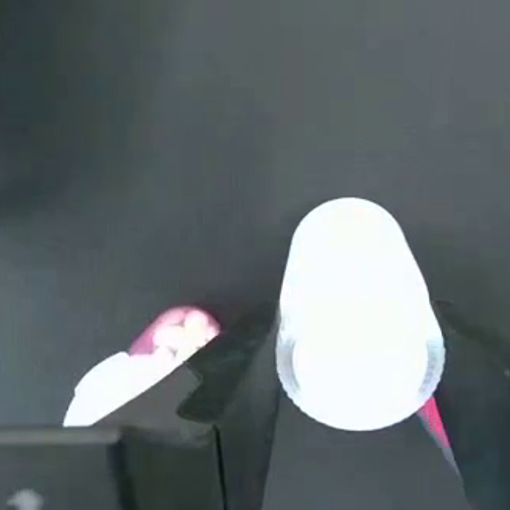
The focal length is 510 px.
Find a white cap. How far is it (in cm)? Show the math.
Pixel: (361, 338)
Edges: (280, 314), (434, 314)
Span in pixels = 434 - 280 = 154 px
Real span ≈ 2.8 cm
Distance = focal length · real span / span in pixels = 510 · 2.8 / 154 = 9.3 cm
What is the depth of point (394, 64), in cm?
14.9
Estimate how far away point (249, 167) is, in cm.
14.8
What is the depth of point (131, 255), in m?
0.15
